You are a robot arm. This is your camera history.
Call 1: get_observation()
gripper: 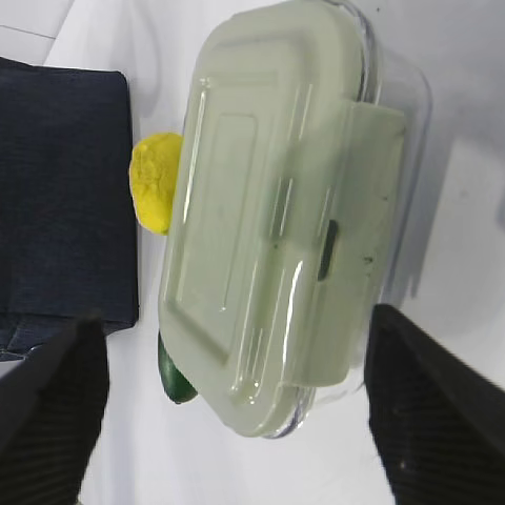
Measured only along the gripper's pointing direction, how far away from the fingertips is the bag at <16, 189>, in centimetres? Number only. 25.4
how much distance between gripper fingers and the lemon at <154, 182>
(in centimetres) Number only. 19.6
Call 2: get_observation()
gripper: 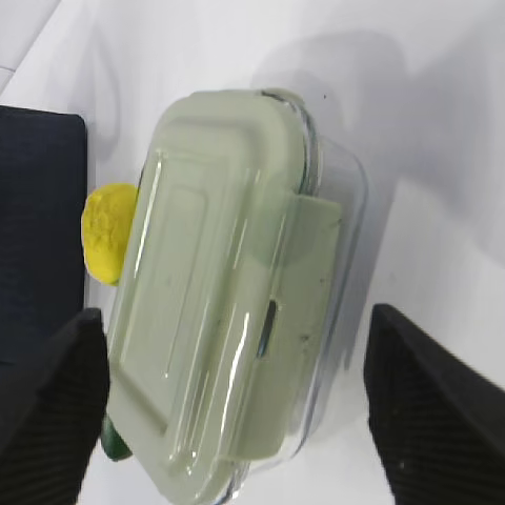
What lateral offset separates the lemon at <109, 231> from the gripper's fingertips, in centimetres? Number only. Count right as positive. -7.0
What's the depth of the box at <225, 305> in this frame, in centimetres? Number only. 16.2
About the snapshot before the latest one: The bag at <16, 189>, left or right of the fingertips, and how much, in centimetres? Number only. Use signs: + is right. -15.0
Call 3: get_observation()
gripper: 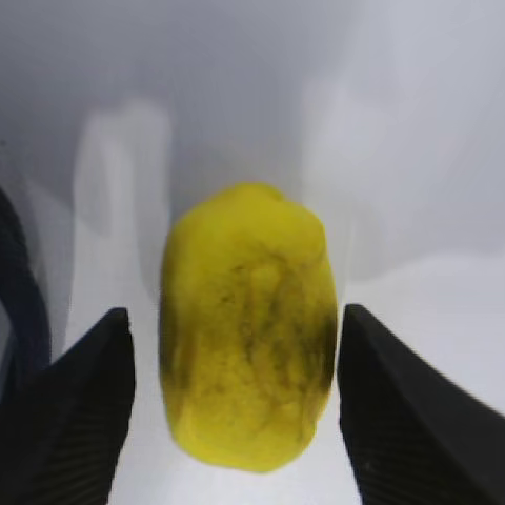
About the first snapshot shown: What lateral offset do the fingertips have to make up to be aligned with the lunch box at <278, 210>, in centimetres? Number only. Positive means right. 1.4
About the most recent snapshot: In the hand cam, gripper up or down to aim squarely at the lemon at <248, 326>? up
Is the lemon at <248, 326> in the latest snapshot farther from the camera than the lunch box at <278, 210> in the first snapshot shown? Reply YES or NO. NO
